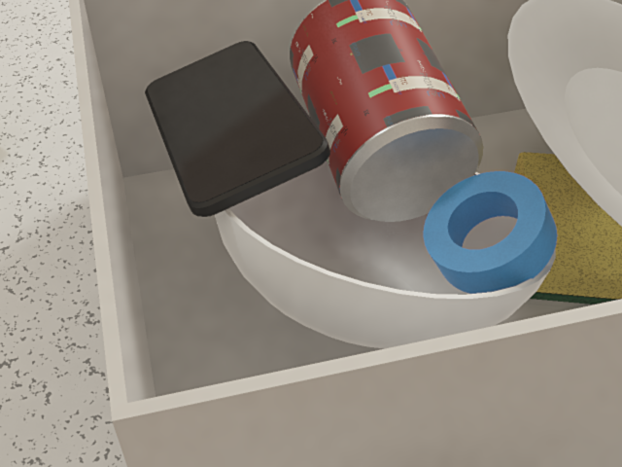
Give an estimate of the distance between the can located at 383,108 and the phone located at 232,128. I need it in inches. Roughly 2.9 in.
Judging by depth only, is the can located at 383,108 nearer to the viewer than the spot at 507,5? Yes.
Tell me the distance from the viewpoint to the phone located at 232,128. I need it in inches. Roughly 15.2 in.
